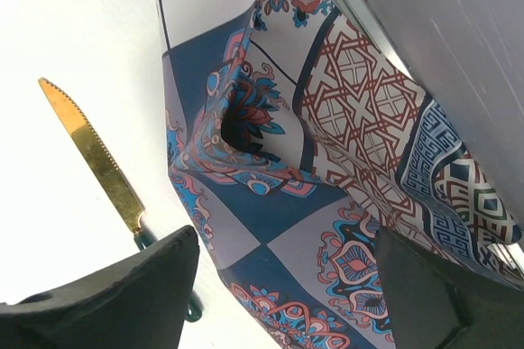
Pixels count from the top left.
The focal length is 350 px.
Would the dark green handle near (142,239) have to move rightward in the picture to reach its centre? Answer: yes
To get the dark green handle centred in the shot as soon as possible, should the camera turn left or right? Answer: left
